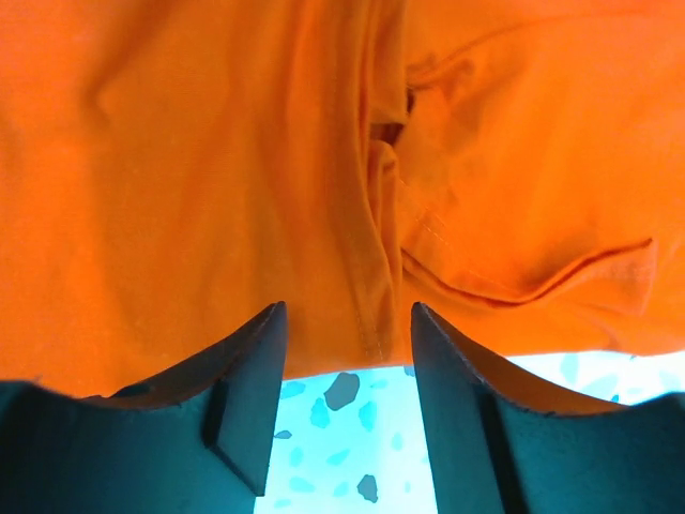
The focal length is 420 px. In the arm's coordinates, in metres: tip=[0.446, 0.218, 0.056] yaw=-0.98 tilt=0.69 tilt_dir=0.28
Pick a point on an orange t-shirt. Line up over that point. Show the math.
Orange t-shirt: at (200, 174)
Spot straight below the gripper: (333, 295)
Error right in the image ≈ -0.048 m
Error up in the image ≈ 0.048 m
Image right, in the arm's axes = (cos(yaw), sin(yaw)) = (cos(-0.98), sin(-0.98)) = (0.557, -0.830)
Image up, in the arm's axes = (-sin(yaw), cos(yaw)) = (0.830, 0.557)
Move = error right × image right + error up × image up = -0.048 × (0.557, -0.830) + 0.048 × (0.830, 0.557) = (0.013, 0.067) m
New position = tip + move = (0.446, 0.218) + (0.013, 0.067) = (0.459, 0.285) m
Distance to move = √(0.013² + 0.067²) = 0.068 m
Lined up to begin with (within 0.02 m)? 0.068 ≥ 0.02, so no
